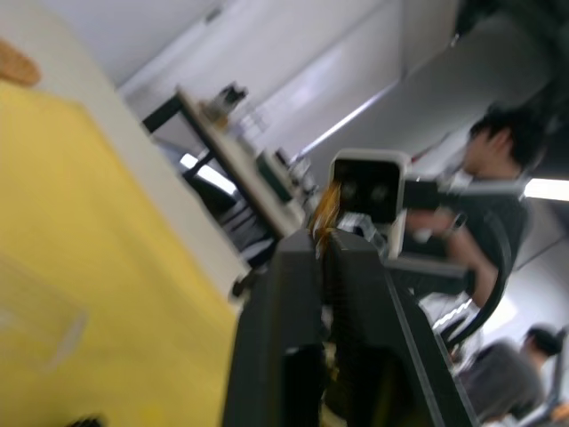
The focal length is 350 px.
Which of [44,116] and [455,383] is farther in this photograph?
[44,116]

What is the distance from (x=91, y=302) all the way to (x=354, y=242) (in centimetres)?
25.3

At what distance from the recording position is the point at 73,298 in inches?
10.00

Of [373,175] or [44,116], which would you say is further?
[44,116]

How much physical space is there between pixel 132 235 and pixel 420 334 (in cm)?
37.3

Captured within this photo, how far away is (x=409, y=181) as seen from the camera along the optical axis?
0.206 meters

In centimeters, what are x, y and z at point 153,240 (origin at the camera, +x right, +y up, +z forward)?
(-15.5, -3.3, 41.4)

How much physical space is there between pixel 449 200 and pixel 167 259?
1.054 ft

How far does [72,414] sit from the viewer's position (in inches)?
8.00

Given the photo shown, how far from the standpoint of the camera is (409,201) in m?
0.204

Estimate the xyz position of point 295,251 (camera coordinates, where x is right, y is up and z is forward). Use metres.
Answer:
(0.002, -0.009, 0.078)

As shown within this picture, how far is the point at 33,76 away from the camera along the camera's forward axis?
1.342 feet

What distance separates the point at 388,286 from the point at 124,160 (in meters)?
0.518

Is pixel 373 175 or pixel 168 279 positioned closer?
pixel 373 175

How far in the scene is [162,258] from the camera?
40.4 centimetres

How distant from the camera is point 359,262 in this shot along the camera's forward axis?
75mm

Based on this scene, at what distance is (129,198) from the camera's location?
0.429 metres
